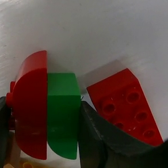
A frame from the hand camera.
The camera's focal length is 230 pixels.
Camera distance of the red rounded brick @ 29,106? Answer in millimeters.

126 millimeters

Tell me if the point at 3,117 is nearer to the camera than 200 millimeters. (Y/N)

Y

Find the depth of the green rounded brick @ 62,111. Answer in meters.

0.131 meters

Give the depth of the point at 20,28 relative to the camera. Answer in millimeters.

137 millimeters

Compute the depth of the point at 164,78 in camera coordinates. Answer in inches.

6.7 inches

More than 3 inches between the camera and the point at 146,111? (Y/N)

Y

